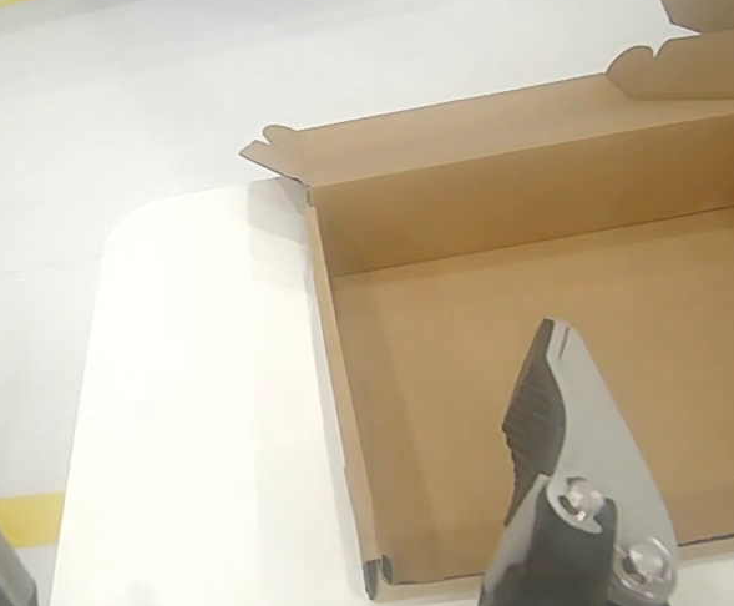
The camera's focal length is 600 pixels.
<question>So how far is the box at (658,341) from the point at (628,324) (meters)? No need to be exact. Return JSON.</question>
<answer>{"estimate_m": 0.02}</answer>
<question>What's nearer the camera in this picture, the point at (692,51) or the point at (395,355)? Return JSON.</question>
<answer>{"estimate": "point at (395,355)"}</answer>
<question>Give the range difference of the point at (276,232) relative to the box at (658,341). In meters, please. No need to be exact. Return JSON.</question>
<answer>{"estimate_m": 0.08}</answer>
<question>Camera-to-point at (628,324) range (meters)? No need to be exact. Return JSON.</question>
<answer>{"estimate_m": 0.38}</answer>
